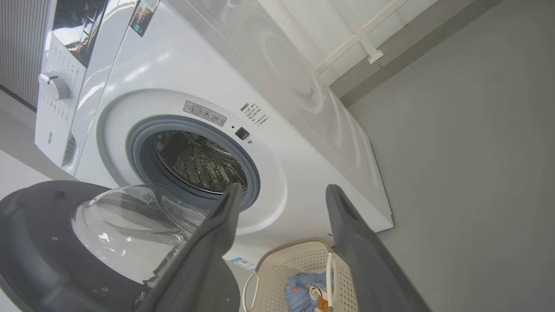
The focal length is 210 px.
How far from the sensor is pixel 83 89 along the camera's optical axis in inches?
15.65

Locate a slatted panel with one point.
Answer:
(19,48)

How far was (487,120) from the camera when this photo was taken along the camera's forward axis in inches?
21.52

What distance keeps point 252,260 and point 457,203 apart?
649 mm

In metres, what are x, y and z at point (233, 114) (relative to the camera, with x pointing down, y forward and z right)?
(-0.106, 0.382, -0.076)

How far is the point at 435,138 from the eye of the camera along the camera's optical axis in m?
0.634

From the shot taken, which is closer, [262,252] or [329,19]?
[262,252]

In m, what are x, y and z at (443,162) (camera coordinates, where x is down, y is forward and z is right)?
(-0.030, 0.571, 0.457)

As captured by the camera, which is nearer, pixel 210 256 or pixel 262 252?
pixel 210 256

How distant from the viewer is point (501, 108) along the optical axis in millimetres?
534

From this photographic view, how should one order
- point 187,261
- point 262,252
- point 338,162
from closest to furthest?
point 187,261 → point 338,162 → point 262,252

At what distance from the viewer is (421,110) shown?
2.442 feet

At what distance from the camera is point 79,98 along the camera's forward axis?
1.354 feet

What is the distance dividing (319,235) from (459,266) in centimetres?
31.5

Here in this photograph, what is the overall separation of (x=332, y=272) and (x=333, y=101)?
0.516 m

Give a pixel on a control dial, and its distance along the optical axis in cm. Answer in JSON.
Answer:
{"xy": [54, 87], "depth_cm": 38.6}

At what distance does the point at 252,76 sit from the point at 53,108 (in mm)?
454

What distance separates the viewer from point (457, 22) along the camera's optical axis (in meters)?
0.824

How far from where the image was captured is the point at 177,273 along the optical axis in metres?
0.062
